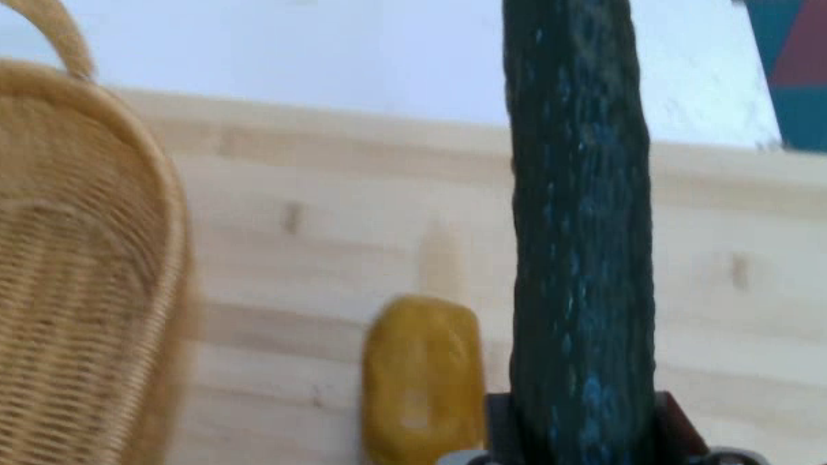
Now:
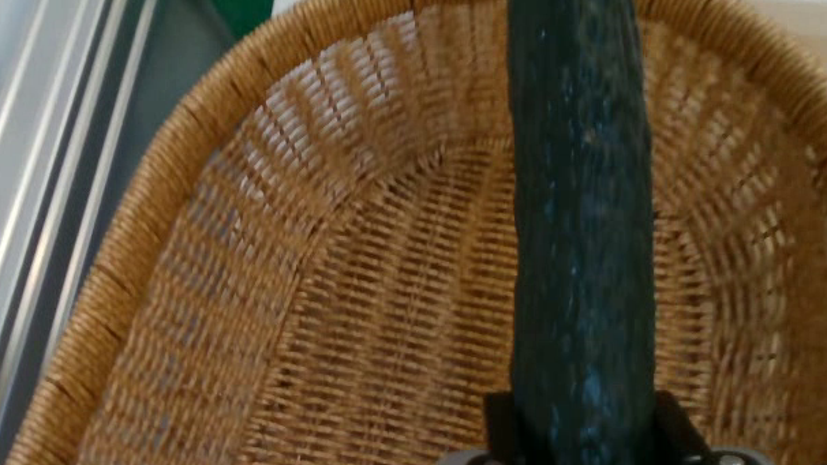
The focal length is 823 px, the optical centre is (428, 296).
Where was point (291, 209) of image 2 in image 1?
out of view
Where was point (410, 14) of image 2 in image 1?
out of view
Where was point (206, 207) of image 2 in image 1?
out of view
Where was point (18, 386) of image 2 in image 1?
out of view
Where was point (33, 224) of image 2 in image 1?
out of view
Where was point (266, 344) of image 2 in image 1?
out of view
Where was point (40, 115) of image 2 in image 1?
out of view
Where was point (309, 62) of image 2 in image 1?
out of view
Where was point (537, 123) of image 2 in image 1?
moved
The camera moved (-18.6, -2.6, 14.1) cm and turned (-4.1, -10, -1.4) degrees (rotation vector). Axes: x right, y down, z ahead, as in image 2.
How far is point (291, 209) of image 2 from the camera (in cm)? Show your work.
Match in image 1: out of view, so can't triangulate
Depth ≈ 37.5 cm
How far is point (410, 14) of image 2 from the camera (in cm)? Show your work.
Match in image 1: out of view, so can't triangulate
Depth ≈ 35.3 cm
